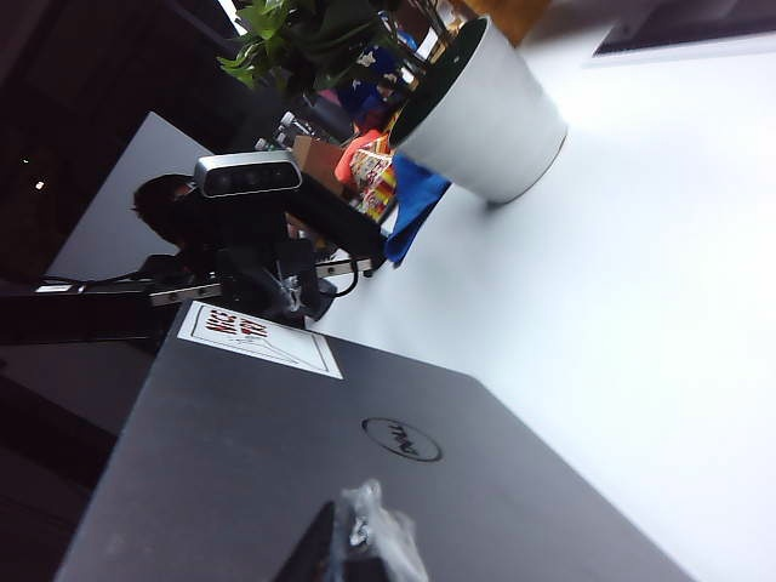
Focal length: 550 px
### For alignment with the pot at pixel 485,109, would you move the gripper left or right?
Right.

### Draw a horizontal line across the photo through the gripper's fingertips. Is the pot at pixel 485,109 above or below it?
Above.

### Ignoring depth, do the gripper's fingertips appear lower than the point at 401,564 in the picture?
No.

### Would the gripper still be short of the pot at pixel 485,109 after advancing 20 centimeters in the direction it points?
Yes.

